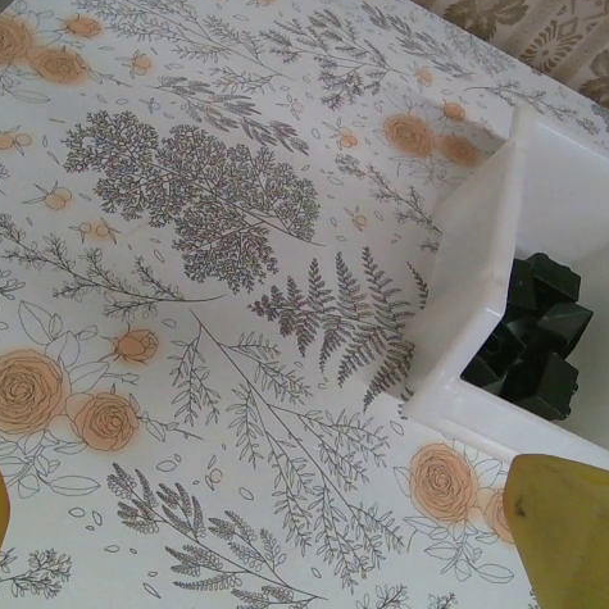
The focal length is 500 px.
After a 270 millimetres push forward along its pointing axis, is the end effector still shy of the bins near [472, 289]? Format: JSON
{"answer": false}

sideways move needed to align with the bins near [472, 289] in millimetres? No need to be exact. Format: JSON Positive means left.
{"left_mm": -103}

